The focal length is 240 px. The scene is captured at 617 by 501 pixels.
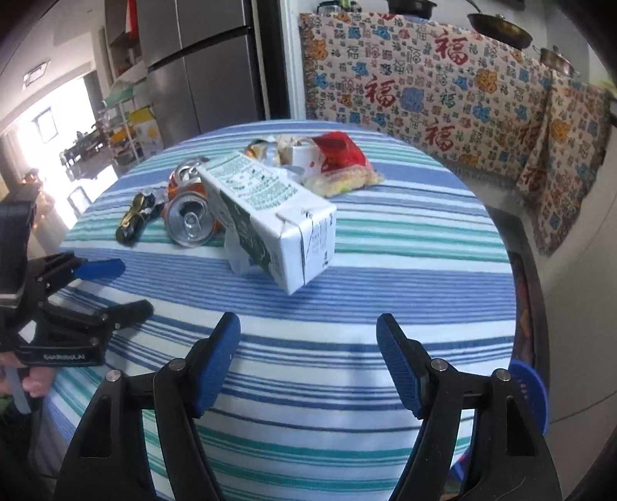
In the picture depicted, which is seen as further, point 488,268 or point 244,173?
point 488,268

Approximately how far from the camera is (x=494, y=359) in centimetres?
12.3

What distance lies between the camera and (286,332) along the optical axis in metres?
0.156

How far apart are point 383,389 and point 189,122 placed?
1424 mm

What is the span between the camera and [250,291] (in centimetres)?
17.9

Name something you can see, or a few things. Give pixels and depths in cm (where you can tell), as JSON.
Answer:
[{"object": "blue basket", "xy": [531, 389]}, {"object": "red snack bag", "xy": [339, 153], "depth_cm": 23.0}, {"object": "crushed orange can", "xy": [189, 221], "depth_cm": 20.3}, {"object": "grey fridge", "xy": [201, 65], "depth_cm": 76.0}]

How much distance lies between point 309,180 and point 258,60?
82.7 centimetres

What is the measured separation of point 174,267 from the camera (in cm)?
19.9

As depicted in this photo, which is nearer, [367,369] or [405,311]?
[367,369]

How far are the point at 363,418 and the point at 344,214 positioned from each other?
18.6 cm

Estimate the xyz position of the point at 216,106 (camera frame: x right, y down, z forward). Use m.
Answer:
(-0.434, -0.718, 0.923)

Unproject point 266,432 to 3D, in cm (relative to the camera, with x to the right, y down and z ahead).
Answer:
(-2.3, 10.5, 11.0)

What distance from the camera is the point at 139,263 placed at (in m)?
0.204

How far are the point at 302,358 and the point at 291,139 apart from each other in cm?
22.5

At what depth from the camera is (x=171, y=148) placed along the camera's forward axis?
0.435 m

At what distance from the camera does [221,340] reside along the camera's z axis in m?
0.092

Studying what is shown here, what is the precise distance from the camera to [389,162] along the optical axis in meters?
0.317

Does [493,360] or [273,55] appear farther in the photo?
[273,55]
